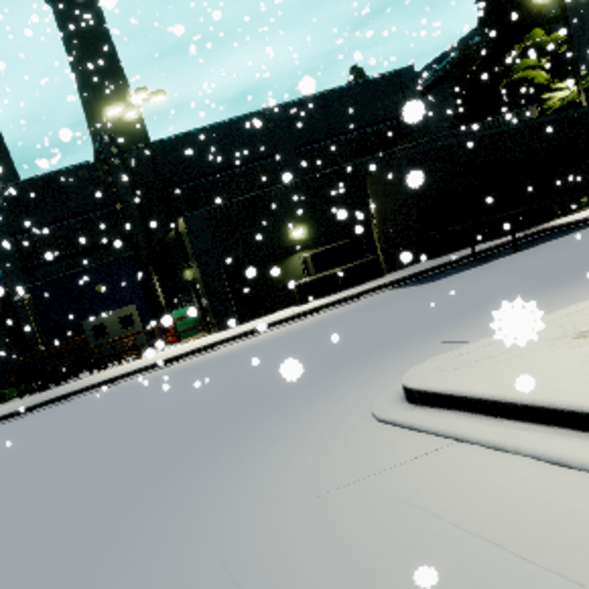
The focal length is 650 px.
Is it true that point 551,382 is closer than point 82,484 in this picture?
Yes

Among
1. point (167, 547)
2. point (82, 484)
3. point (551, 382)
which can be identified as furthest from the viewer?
point (82, 484)

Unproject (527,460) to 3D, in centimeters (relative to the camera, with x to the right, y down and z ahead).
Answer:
(167, 125, 495)

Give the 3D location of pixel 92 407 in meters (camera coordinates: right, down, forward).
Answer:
(-5.56, 3.10, 17.02)

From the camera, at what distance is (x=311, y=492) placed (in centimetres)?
547

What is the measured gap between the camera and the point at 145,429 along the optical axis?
11.0 metres

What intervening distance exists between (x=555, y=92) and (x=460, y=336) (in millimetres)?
30400

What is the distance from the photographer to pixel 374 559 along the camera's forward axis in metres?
3.95

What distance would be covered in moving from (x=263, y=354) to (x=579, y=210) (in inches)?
865

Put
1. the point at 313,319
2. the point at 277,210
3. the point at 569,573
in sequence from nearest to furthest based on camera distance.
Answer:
the point at 569,573
the point at 313,319
the point at 277,210

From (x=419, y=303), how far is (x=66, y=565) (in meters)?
13.5

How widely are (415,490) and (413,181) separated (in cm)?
278

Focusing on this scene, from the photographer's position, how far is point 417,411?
272 inches

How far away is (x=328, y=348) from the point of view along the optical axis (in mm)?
14428

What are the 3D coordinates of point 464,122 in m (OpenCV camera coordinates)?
(13.28, -13.26, 60.35)

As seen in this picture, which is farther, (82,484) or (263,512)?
(82,484)

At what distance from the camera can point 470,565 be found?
361 cm

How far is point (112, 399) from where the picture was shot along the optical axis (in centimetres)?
1748

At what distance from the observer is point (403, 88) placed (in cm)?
4041

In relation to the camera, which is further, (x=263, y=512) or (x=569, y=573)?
(x=263, y=512)

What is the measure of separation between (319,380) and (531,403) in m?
5.52

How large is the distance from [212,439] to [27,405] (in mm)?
15199

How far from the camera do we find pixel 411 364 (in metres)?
9.90
